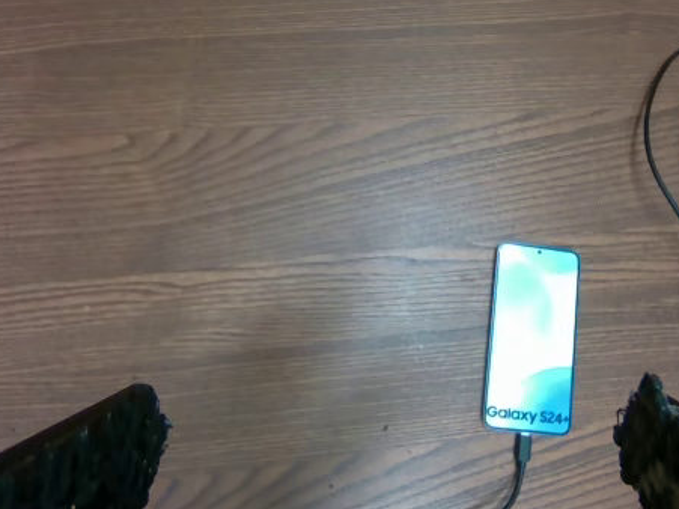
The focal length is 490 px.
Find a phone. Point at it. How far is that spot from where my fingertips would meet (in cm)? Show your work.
Where the fingertips would meet: at (397, 413), depth ≈ 9.5 cm
Phone: at (529, 384), depth ≈ 41.3 cm
Forward = object depth - fingertip depth = 41.3 - 9.5 = 31.8 cm
Right of the fingertips ≈ 10.9 cm
Down from the fingertips ≈ 8.9 cm
Distance = √(forward² + right² + down²) = √(31.8² + 10.9² + 8.9²) = 34.8 cm
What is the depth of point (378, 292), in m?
0.419
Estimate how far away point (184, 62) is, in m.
0.436
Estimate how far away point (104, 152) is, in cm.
41.5
